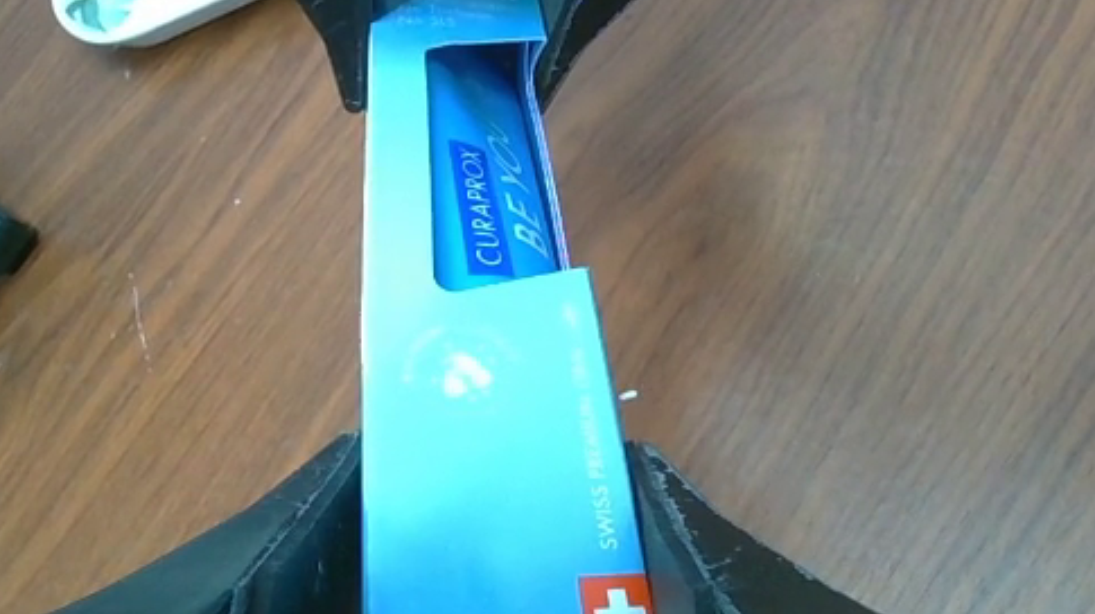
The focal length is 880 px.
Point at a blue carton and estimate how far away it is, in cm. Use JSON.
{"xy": [506, 592], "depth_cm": 11.5}
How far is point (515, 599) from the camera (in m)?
0.11
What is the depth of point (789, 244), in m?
0.27
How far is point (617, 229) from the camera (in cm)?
28.9
